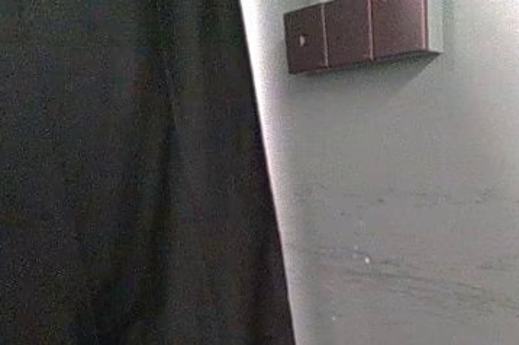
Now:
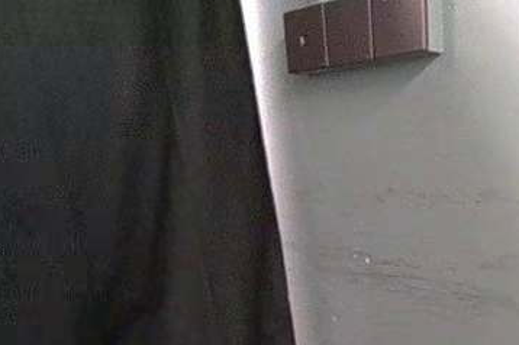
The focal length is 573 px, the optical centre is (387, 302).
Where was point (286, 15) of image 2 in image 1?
[286, 15]
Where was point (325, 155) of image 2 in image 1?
[325, 155]
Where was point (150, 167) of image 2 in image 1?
[149, 167]
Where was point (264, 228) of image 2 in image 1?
[264, 228]
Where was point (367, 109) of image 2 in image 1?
[367, 109]
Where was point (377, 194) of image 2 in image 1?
[377, 195]
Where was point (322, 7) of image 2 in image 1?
[322, 8]
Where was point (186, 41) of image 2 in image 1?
[186, 40]
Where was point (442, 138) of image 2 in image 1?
[443, 138]
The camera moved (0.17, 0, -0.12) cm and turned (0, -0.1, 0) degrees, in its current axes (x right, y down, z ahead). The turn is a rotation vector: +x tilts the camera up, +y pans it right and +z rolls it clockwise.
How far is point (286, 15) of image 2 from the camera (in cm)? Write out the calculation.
Same point in image 1: (286, 15)
Lens distortion: small
With the camera's turn undone = (286, 15) rotated by (0, 0.1, 0) degrees = (287, 15)
Disparity in x = 287 - 286 = 1 px, too small to triangulate
Depth by eye ≈ 86.0 cm
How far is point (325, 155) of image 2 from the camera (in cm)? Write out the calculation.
Same point in image 1: (325, 155)
Lens distortion: small
With the camera's turn undone = (325, 155) rotated by (0, 0.1, 0) degrees = (326, 155)
Disparity in x = 326 - 325 = 1 px, too small to triangulate
Depth by eye ≈ 91.9 cm
